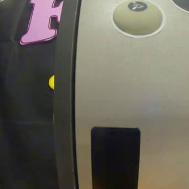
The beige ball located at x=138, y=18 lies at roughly 13.8 cm from the camera.
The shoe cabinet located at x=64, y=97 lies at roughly 14.4 cm from the camera.
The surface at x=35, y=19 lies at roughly 73.2 cm from the camera.
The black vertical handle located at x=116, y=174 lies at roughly 9.5 cm from the camera.
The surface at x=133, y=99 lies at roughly 13.3 cm from the camera.
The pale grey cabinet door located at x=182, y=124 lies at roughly 12.3 cm from the camera.
